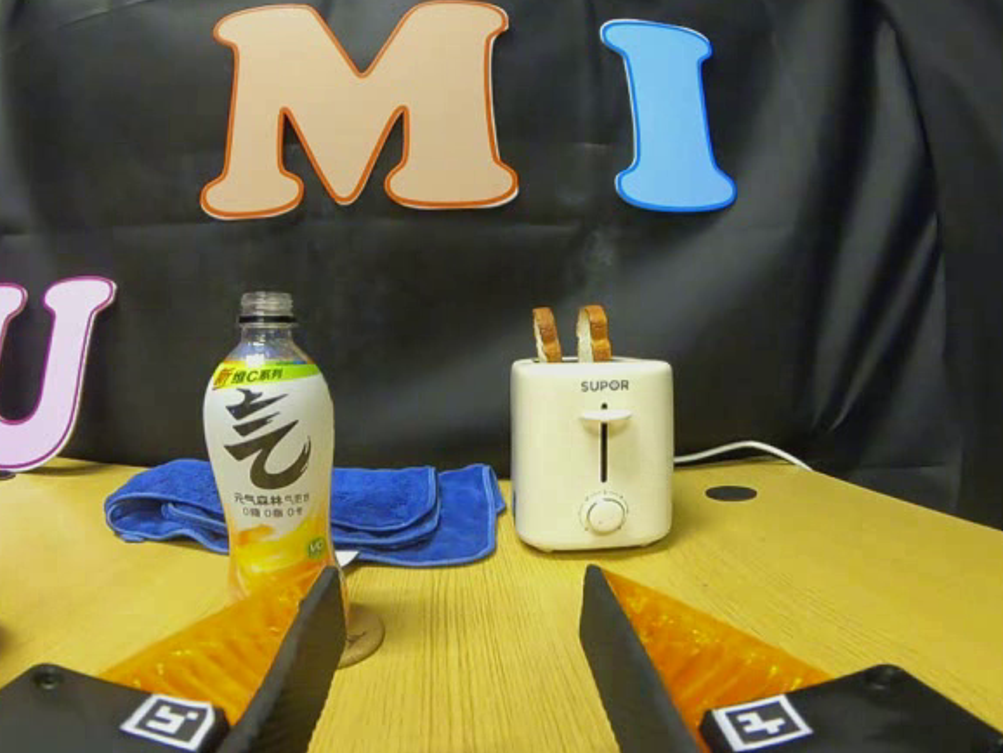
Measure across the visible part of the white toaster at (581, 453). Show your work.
Physical size ≈ 11.5 cm
Endpoints: (512, 455), (671, 452)
Apparent size = √((671 - 512)² + (455 - 452)²) = 159 px
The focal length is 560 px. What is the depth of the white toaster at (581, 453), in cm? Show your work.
Depth = focal length × physical size / apparent size = 560 × 11.5 / 159 = 40.5 cm
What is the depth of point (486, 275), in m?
0.598
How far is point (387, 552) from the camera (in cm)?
37.2
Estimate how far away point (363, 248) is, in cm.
59.0
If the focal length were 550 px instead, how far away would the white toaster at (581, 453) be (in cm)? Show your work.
Depth = focal length × physical size / apparent size = 550 × 11.5 / 159 = 39.8 cm
